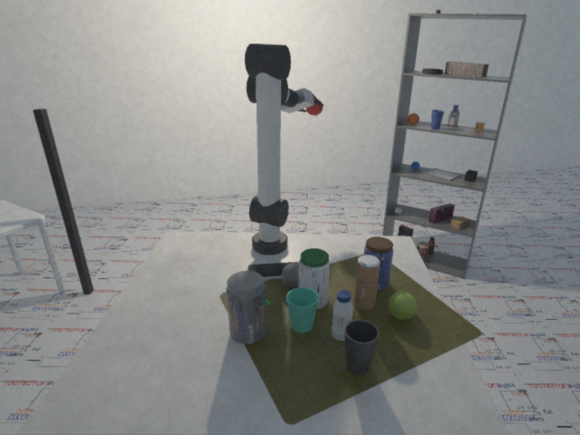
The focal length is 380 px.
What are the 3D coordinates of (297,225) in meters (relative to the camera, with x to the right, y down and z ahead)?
(0.060, 0.059, 2.950)

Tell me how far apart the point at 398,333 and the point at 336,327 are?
15.0cm

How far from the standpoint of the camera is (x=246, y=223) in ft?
9.773

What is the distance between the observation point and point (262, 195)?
1.130m

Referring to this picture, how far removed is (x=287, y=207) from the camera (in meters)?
1.188

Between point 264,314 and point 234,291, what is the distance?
0.318 ft

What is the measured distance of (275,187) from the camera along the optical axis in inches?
44.14

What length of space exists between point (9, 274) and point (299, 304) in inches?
87.07

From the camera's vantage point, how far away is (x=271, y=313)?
93.7 centimetres

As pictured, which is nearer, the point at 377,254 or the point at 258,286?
the point at 258,286

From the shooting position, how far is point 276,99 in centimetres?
102.6

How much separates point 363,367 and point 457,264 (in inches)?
75.25

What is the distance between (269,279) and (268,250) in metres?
0.129

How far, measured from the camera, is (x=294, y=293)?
889 millimetres

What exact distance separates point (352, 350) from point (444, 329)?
0.928 ft

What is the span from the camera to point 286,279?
998mm

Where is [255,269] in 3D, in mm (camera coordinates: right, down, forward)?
(-99, 148, 1097)

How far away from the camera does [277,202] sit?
1.138m

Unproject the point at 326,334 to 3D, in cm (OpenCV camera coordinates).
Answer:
(8.3, 26.7, 86.5)
